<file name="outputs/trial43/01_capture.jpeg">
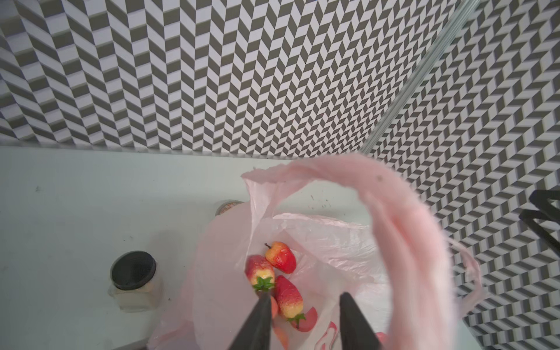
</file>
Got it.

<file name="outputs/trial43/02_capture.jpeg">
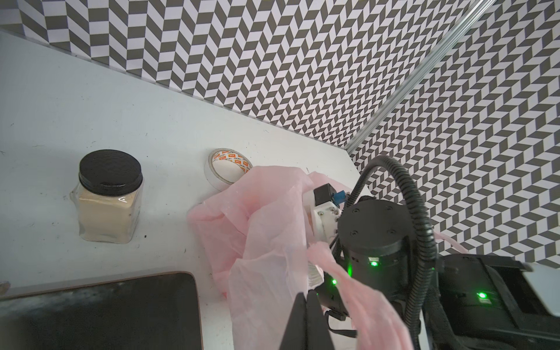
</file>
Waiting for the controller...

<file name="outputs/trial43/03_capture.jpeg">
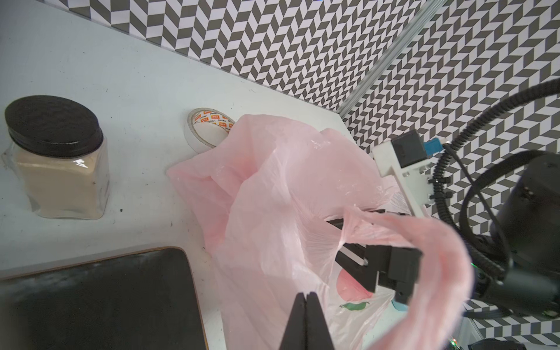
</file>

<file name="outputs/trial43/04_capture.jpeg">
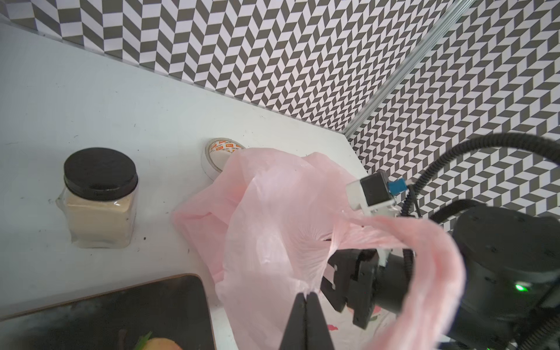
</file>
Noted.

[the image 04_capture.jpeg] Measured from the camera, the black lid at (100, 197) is 0.157 metres away.
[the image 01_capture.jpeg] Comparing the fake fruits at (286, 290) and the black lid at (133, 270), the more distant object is the fake fruits.
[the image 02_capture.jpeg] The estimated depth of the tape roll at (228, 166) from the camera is 0.409 metres.
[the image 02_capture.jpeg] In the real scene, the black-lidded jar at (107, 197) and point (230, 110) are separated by 0.419 metres, point to point.
